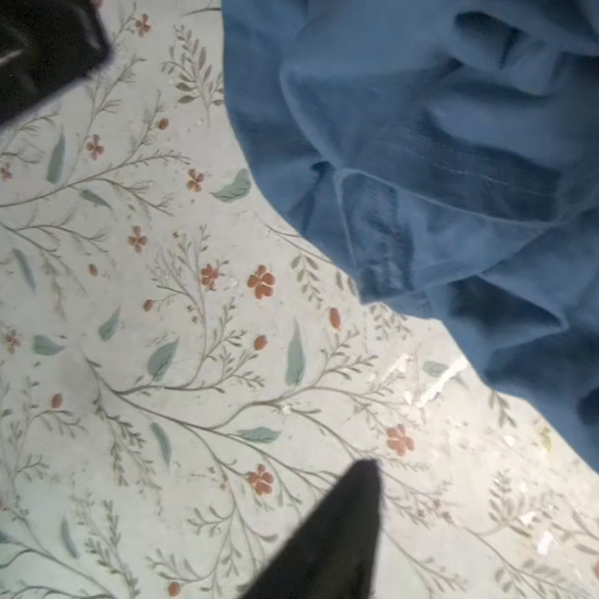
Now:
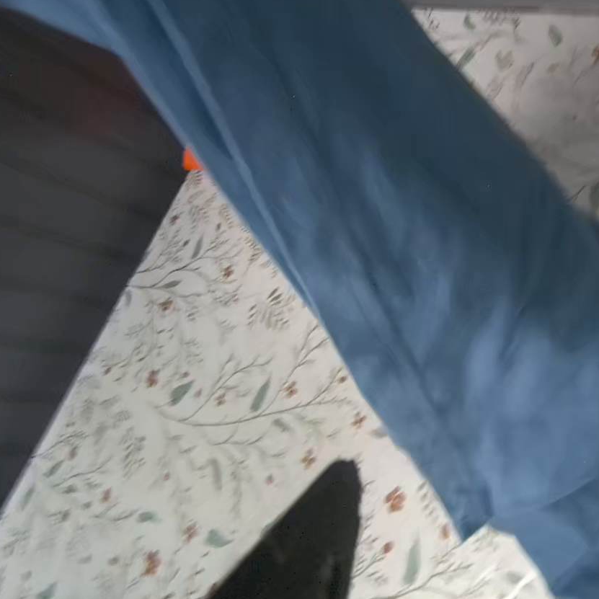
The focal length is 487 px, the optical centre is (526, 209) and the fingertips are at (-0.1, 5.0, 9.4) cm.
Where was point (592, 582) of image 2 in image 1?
[550, 362]
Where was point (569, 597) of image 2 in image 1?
[513, 384]
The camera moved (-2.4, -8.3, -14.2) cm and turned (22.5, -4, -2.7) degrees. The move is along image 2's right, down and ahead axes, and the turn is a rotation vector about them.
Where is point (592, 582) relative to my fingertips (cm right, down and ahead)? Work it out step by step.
In image 1: (550, 362)
Lens distortion: small, but non-square pixels can throw off triangulation
Depth ~ 28.4 cm
Right of the camera ~ 3.9 cm
Down from the camera ~ 20.4 cm
From the fingertips = (right, down, depth) - fingertips = (3.9, 20.4, 28.4) - (-0.1, 5.0, 9.4) = (4.0, 15.4, 19.0) cm
If I closed now, would that point be between the fingertips? no
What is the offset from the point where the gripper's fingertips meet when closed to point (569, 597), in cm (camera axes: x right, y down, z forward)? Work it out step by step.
In image 1: (513, 384)
Lens distortion: small, but non-square pixels can throw off triangulation
Depth ~ 28.9 cm
Right of the camera ~ 2.6 cm
Down from the camera ~ 21.6 cm
From the fingertips = (right, down, depth) - fingertips = (2.6, 21.6, 28.9) - (-0.1, 5.0, 9.4) = (2.7, 16.6, 19.5) cm
If I closed now, would that point be between the fingertips? no
